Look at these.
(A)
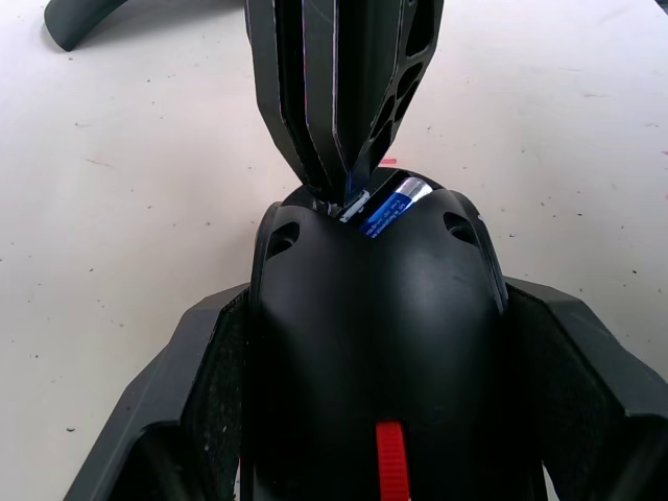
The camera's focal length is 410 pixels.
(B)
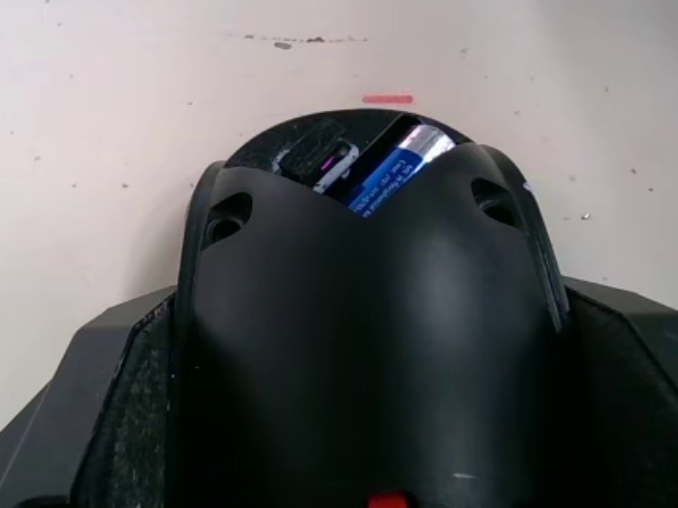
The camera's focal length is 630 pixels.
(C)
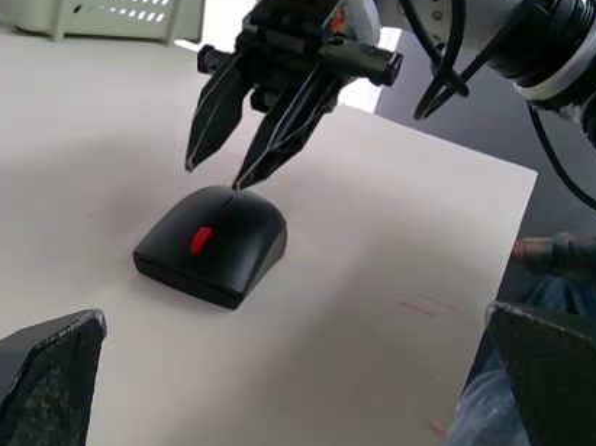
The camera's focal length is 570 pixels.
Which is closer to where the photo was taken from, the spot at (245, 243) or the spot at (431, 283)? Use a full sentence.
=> Of the spot at (431, 283) and the spot at (245, 243), the one nearer the lens is the spot at (245, 243).
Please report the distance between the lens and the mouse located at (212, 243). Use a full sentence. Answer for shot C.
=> Looking through the camera, the mouse located at (212, 243) is about 27 centimetres away.
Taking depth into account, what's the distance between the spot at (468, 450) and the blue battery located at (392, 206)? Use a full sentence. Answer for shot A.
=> From the spot at (468, 450) to the blue battery located at (392, 206) it is 6 centimetres.
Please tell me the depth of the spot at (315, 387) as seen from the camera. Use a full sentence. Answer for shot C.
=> From the lens, the spot at (315, 387) is about 22 centimetres away.
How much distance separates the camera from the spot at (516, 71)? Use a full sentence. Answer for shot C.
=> The camera sees the spot at (516, 71) at a depth of 35 centimetres.
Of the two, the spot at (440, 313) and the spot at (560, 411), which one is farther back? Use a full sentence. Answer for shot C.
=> For the spot at (440, 313) versus the spot at (560, 411), the deeper object is the spot at (440, 313).
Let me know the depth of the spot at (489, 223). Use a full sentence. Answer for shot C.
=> The range from the camera to the spot at (489, 223) is 50 centimetres.
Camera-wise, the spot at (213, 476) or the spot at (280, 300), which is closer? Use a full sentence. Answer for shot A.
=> Comparing the spot at (213, 476) with the spot at (280, 300), the nearer to the camera is the spot at (213, 476).
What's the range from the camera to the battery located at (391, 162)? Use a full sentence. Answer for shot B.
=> The camera is separated from the battery located at (391, 162) by 10 centimetres.
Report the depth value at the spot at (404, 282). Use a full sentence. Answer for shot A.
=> Seen from the camera, the spot at (404, 282) lies at a depth of 8 centimetres.
